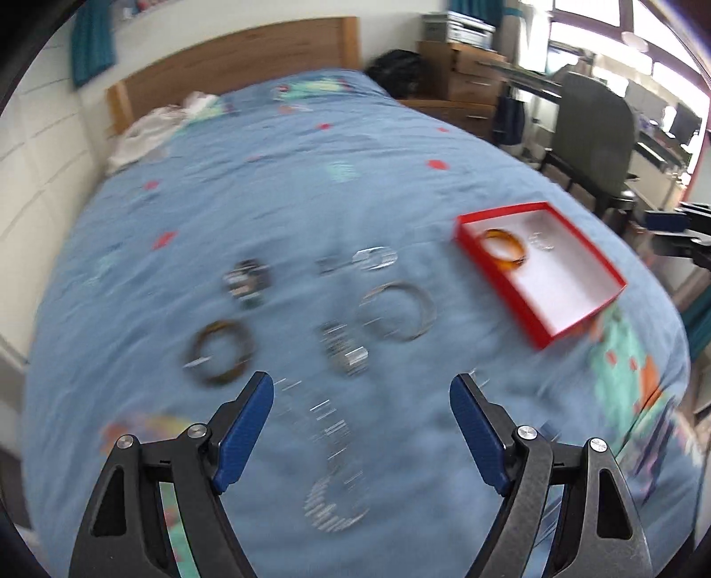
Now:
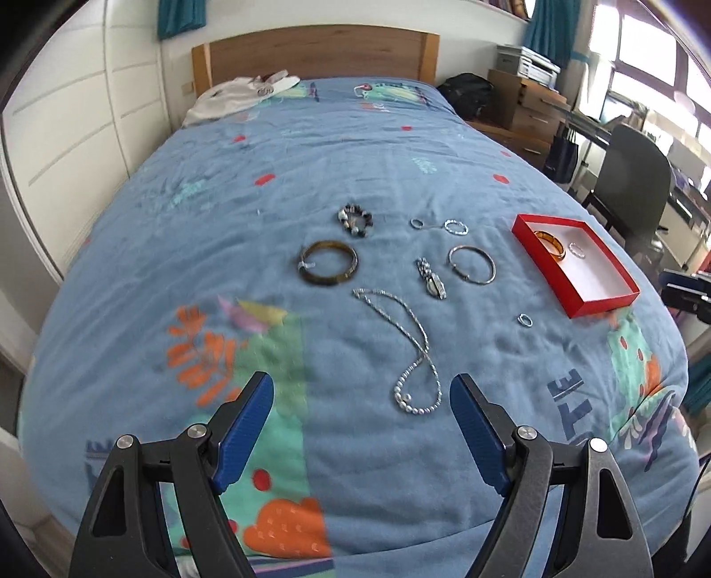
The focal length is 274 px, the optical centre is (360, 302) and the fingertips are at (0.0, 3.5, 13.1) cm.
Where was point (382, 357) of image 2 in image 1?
[285, 472]
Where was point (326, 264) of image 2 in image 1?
[217, 355]
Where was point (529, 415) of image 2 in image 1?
[480, 507]
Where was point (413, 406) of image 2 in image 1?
[330, 522]
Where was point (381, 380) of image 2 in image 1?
[287, 498]
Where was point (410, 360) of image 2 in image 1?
[319, 471]
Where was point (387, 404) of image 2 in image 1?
[298, 524]
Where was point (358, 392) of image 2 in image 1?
[264, 514]
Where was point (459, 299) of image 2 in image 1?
[379, 373]
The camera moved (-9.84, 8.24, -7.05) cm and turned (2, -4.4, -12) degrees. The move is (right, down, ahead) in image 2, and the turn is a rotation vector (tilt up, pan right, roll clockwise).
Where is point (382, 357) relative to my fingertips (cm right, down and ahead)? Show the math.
In image 1: (285, 472)
Lens distortion: too large to triangulate
Depth by eye ≈ 27.1 cm
Right of the camera ≈ 2.2 cm
Down from the camera ≈ 5.6 cm
From the fingertips = (right, down, depth) − fingertips = (2.2, 5.6, 27.1) − (0.0, 3.5, 13.1) = (2.2, 2.1, 14.0) cm
If I closed now, would that point be between the fingertips? no
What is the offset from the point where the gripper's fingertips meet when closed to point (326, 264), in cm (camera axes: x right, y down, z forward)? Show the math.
In image 1: (217, 355)
Lens distortion: too large to triangulate
Depth by eye ≈ 34.1 cm
Right of the camera = (x − centre x) × depth / focal length = (326 − 360) × 34.1 / 274 = -4.2 cm
Down from the camera = (y − centre y) × depth / focal length = (264 − 302) × 34.1 / 274 = -4.7 cm
From the fingertips = (right, down, depth) − fingertips = (-4.2, -4.7, 34.1) − (0.0, 3.5, 13.1) = (-4.2, -8.2, 21.0) cm
If I closed now, would that point be between the fingertips? no
